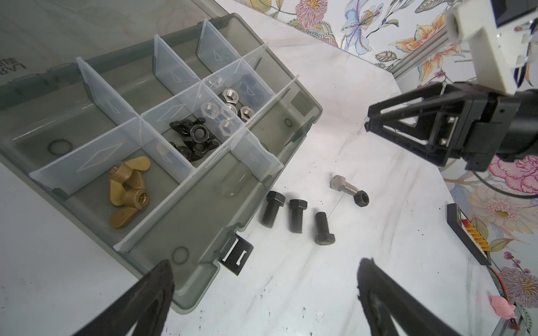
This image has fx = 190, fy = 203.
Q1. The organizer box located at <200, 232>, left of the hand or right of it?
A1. Easy: left.

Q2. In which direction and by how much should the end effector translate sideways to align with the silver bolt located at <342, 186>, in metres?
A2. Maybe 0.129m to the right.

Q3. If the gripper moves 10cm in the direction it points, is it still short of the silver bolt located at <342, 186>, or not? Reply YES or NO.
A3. YES

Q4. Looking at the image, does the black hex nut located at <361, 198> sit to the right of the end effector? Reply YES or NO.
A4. YES

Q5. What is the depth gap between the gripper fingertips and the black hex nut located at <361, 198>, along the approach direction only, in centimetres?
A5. That'd be 20.6cm.

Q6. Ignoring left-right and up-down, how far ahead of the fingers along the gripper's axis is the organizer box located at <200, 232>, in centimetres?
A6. I'd say 8.8cm.

